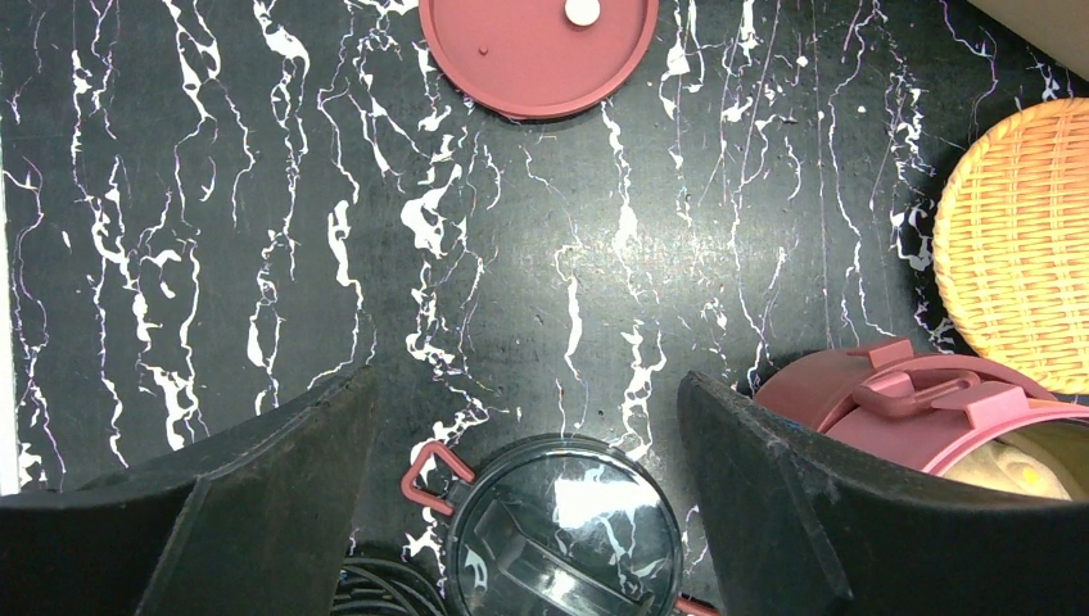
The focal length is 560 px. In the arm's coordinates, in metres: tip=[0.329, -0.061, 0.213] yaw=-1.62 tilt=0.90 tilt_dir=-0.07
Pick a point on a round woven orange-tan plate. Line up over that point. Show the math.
Round woven orange-tan plate: pixel (1011, 223)
Going straight down, the gripper lands at: (519, 348)
Offset right in the picture: about 0.305 m
Offset up in the picture: about 0.079 m
Picture right, in the arm's axes = (cos(yaw), sin(yaw)) = (cos(-1.62), sin(-1.62)) = (-0.049, -0.999)
Picture up, in the arm's axes = (-sin(yaw), cos(yaw)) = (0.999, -0.049)
Move = offset right * picture right + offset up * picture up = 0.305 * (-0.049, -0.999) + 0.079 * (0.999, -0.049) = (0.064, -0.309) m
New position = tip + move = (0.329, -0.061) + (0.064, -0.309) = (0.393, -0.370) m
Length of the move = sqrt(0.064^2 + (-0.309)^2) = 0.316 m
Lined up before moving (within 0.02 m)? 0.316 >= 0.02, so no
